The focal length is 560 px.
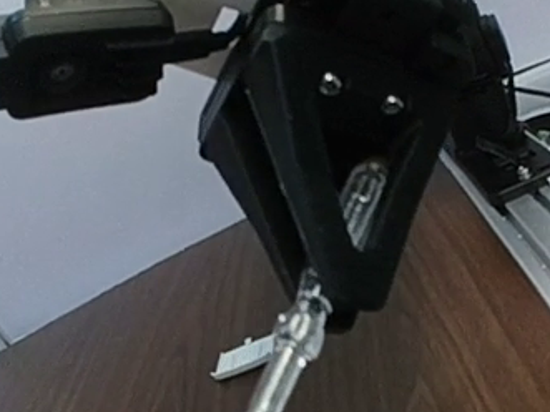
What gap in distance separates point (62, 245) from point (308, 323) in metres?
0.713

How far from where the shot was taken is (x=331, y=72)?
15.8cm

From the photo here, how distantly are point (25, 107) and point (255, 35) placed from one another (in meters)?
0.071

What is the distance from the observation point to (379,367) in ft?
1.039

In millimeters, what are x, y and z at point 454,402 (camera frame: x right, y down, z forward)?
(91, 99, 261)

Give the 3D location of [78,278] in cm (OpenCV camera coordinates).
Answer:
(-29.2, 10.0, 79.3)

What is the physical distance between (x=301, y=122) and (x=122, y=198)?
24.79 inches

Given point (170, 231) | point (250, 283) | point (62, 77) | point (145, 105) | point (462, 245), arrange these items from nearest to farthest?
point (62, 77), point (462, 245), point (250, 283), point (145, 105), point (170, 231)

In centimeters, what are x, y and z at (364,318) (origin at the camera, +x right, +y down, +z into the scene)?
(6.1, 7.6, 37.1)

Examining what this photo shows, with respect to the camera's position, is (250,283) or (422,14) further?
(250,283)

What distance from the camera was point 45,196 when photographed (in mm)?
752

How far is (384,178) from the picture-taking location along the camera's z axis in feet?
0.555

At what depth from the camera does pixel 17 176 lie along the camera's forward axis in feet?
2.439

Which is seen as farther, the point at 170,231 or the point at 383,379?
the point at 170,231

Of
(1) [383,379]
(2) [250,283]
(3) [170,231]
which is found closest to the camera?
(1) [383,379]

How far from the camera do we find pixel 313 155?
0.491 feet

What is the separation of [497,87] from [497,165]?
0.068 m

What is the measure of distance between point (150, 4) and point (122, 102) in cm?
3.4

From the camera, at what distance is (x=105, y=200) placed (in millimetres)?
747

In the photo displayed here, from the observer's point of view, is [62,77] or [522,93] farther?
[522,93]

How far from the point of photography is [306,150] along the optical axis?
15.0 cm

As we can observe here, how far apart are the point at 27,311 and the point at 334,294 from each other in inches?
31.79

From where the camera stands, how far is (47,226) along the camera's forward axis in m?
0.768
